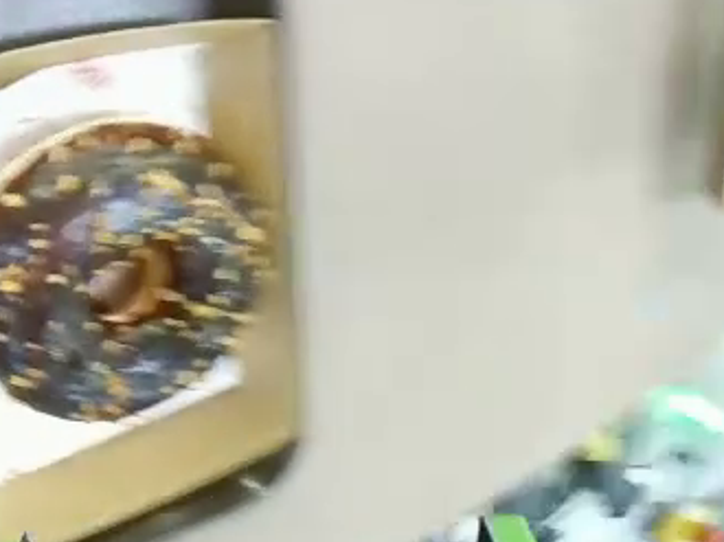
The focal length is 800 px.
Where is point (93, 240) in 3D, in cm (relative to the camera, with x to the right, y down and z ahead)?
(-7.4, -0.9, 21.0)

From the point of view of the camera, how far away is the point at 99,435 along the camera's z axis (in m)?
0.25

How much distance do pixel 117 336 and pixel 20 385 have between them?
0.105ft

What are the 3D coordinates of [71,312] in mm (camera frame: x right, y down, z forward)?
(-81, 11, 213)

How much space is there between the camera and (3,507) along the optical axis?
0.717ft

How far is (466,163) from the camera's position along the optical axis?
0.35 metres

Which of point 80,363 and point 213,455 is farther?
point 213,455

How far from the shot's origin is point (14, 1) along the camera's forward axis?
0.674ft

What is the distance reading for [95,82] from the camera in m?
0.21

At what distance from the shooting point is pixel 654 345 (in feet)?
1.72

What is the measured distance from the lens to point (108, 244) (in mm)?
213

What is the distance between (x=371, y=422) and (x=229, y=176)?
0.17 meters

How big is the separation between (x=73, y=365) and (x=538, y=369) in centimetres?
28.6

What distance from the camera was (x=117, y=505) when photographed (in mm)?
244

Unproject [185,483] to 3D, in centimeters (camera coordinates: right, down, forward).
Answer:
(-5.9, 7.3, 26.0)

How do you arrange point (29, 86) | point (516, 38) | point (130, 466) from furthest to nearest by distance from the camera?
point (516, 38), point (130, 466), point (29, 86)

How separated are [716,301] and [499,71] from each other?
0.33 metres

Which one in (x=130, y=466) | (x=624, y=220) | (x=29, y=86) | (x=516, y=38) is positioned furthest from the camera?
(x=624, y=220)

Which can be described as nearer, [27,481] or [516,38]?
[27,481]

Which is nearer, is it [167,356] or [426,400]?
[167,356]

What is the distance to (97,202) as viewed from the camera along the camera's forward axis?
0.21 metres

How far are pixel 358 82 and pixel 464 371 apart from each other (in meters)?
0.16

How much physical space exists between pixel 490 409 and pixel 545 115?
156mm
